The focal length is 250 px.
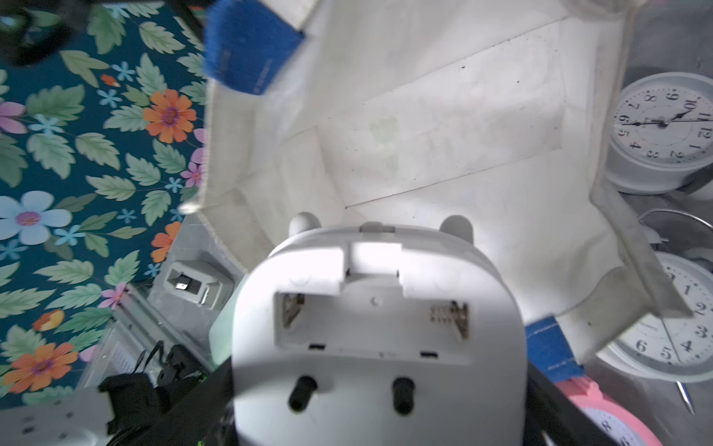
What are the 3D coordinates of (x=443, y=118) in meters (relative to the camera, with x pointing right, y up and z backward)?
(0.085, 0.103, -0.281)

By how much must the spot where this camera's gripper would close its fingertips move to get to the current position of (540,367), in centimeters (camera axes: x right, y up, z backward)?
(10.5, -3.5, -5.8)

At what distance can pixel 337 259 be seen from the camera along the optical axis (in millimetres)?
64

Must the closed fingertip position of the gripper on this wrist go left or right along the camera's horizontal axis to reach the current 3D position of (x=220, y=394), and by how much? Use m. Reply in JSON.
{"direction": "left", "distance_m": 0.044}

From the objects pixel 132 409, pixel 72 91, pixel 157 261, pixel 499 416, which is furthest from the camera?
pixel 157 261

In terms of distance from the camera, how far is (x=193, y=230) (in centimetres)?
53.8

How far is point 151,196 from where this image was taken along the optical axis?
554 mm

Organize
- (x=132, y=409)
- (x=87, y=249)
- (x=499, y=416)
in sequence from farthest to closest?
1. (x=87, y=249)
2. (x=132, y=409)
3. (x=499, y=416)

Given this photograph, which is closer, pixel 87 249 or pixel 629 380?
pixel 629 380

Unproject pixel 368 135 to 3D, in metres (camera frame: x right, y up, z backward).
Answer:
(0.001, 0.091, -0.300)

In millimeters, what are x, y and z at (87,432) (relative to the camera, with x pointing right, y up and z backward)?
(-294, -209, -262)

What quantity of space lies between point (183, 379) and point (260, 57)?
0.511 m

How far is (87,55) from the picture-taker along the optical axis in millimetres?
419

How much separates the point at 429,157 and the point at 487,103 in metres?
0.077

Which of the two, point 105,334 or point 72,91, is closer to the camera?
point 72,91

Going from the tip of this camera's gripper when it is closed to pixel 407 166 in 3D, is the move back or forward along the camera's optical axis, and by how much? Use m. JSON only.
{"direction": "forward", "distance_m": 0.210}

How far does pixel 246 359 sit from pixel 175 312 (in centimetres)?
56.9

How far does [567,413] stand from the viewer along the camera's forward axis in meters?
0.064

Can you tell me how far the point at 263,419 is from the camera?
0.067m

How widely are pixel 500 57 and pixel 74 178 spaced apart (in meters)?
0.692

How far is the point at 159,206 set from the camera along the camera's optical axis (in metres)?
0.573

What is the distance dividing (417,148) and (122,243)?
0.650 metres

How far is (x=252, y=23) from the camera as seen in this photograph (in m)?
0.095

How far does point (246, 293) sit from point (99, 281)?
2.336 ft

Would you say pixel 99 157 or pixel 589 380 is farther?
pixel 99 157

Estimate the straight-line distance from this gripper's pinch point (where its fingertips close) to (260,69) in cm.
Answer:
12.1

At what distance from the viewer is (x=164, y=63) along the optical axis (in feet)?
1.645
